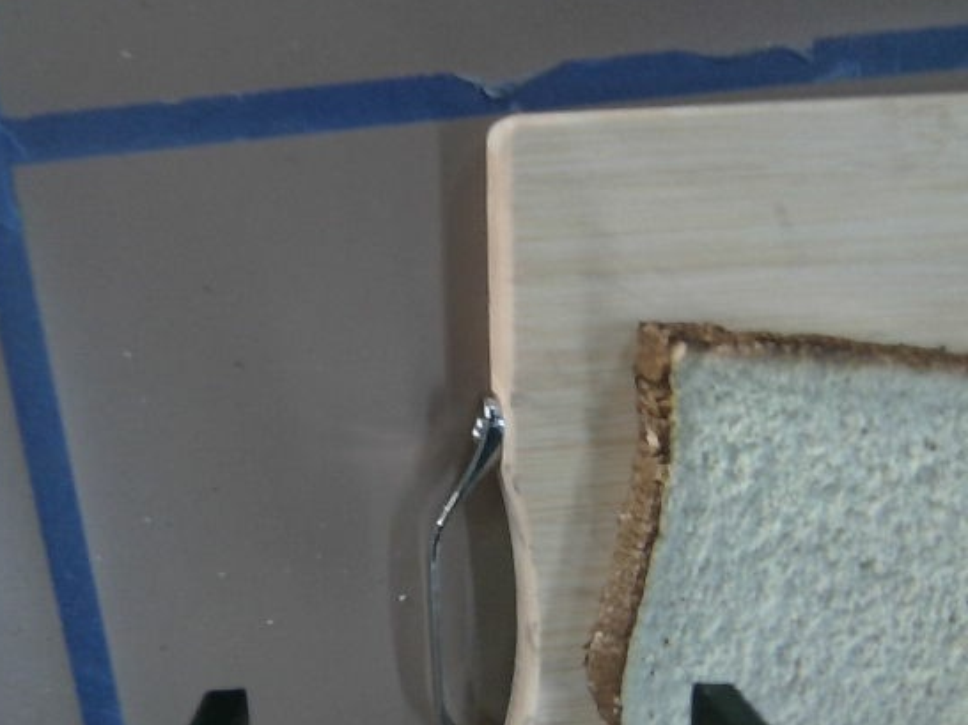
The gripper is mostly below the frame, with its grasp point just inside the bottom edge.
Q1. Do I correct left or right to get aligned with the bread at x=793, y=553?
A1. right

Q2. Range to the bread at x=793, y=553?
A2. 0.183 m

Q3. In the gripper's own frame, where vertically is the bread at x=793, y=553 compared with the gripper's line of pointing?
A3. up: 0.026 m

